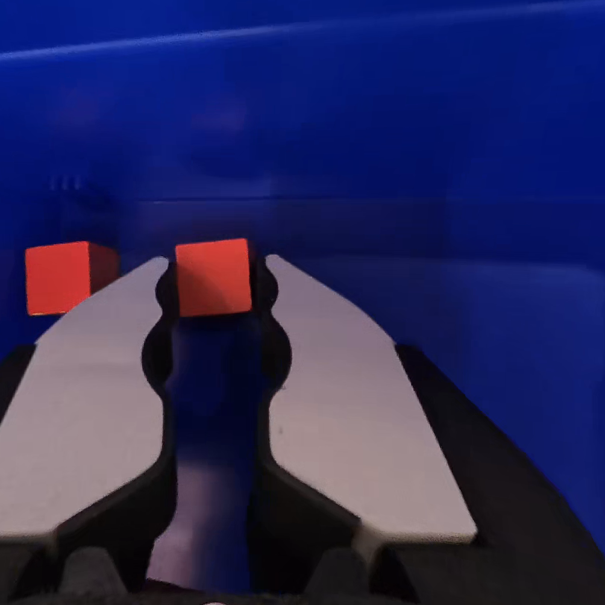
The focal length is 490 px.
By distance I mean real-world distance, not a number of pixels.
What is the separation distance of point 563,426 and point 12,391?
13.7cm

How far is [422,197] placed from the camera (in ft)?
0.481

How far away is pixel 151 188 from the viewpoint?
0.454ft

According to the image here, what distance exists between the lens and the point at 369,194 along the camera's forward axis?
0.472 ft

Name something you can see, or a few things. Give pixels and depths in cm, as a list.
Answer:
- blue bin (457, 108): 9.7 cm

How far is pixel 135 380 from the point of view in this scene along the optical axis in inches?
3.21

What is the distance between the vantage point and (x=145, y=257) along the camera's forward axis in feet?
0.491

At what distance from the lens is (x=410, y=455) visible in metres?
0.077

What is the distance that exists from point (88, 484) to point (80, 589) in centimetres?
1.5

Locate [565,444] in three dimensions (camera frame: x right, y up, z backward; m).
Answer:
(0.067, -0.038, -0.144)

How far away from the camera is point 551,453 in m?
0.144

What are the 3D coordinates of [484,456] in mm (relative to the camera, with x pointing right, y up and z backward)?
(26, -23, -78)

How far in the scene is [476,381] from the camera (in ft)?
0.477
